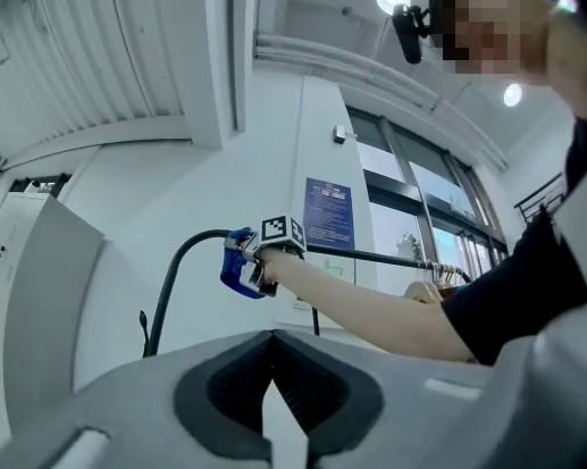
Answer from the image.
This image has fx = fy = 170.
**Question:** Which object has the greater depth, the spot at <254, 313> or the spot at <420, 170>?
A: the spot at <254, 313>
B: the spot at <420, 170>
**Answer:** B

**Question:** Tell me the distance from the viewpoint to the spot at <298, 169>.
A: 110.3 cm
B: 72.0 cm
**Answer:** A

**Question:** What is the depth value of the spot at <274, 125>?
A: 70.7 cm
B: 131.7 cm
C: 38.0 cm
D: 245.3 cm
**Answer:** B

